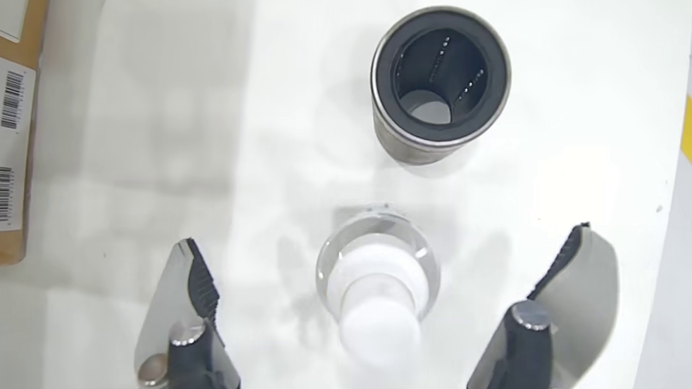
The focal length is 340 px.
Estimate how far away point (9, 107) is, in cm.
18.3
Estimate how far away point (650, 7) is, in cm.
17.7
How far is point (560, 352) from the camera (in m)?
0.085
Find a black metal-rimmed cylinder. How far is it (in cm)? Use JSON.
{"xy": [442, 65], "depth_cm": 14.9}
